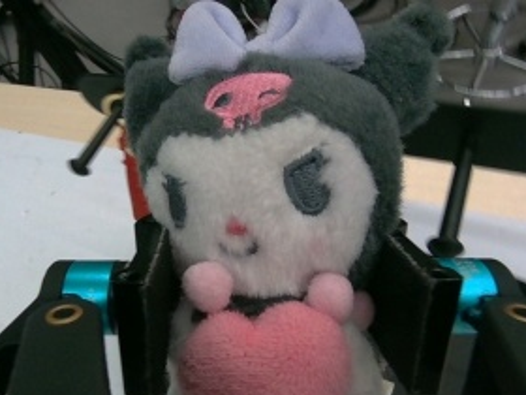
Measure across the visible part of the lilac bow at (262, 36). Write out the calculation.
Physical span ≈ 3.6 cm
Endpoints: (176, 44), (358, 28)
Span in pixels = sqrt((358 - 176)^2 + (44 - 28)^2) = 183 px
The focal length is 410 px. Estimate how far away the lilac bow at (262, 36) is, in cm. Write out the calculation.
Depth = focal length * physical span / span in pixels = 410 * 3.6 / 183 = 8.1 cm
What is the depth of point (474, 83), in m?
0.96
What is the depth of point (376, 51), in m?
0.08
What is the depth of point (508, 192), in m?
0.32
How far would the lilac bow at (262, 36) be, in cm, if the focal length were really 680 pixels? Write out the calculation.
Depth = focal length * physical span / span in pixels = 680 * 3.6 / 183 = 13.4 cm
